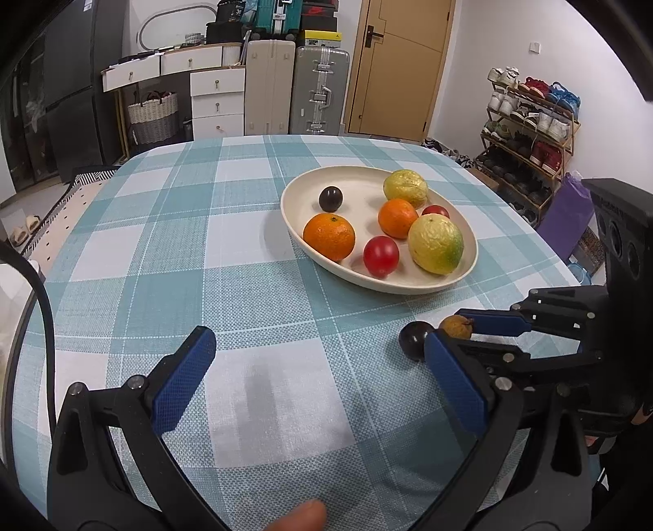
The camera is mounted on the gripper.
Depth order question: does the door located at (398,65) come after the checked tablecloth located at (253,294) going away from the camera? yes
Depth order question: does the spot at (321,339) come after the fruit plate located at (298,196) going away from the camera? no
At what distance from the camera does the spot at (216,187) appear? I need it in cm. I'd say 32.0 centimetres.
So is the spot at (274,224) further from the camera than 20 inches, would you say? no
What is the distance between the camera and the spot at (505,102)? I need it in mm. Maybe 1188 millimetres.
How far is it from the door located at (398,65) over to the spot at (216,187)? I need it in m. Estimated: 2.333 metres.
